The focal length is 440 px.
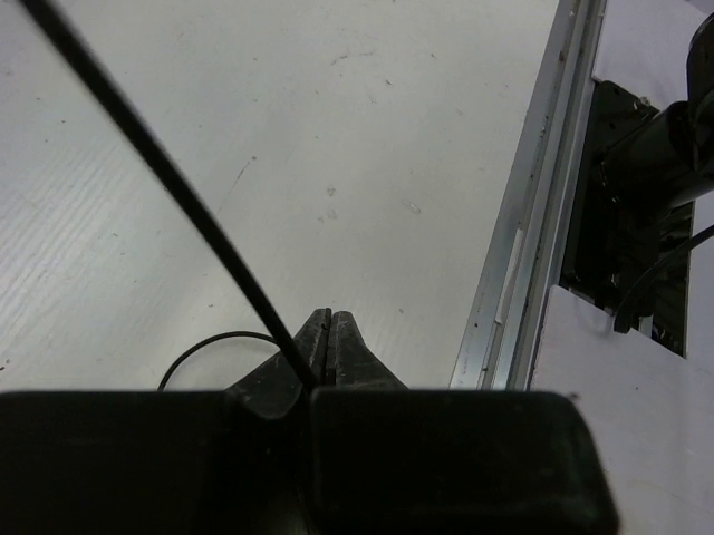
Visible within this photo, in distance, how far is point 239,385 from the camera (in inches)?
3.38

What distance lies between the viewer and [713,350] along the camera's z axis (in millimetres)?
318

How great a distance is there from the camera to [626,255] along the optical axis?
0.999ft

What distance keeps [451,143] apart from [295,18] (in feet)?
0.449

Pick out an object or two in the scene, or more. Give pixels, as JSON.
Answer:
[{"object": "cable", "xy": [167, 178]}]

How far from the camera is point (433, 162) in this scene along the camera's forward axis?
0.292 metres

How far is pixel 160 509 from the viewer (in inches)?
1.16

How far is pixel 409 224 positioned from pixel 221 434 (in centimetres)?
24.0

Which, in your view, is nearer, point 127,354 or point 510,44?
point 127,354

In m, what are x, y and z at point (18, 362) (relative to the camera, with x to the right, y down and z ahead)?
(-0.142, 0.039, 0.187)

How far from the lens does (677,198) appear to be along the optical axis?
29.1cm

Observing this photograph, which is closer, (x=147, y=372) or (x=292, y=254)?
(x=147, y=372)

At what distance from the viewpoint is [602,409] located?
266 mm

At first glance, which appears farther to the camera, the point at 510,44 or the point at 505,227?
the point at 510,44

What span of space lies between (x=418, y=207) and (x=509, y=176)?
0.082 meters

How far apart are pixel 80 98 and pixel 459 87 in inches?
9.72

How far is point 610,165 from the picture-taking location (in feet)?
1.038

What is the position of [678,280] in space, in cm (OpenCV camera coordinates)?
(25.4, 0.7, 33.3)
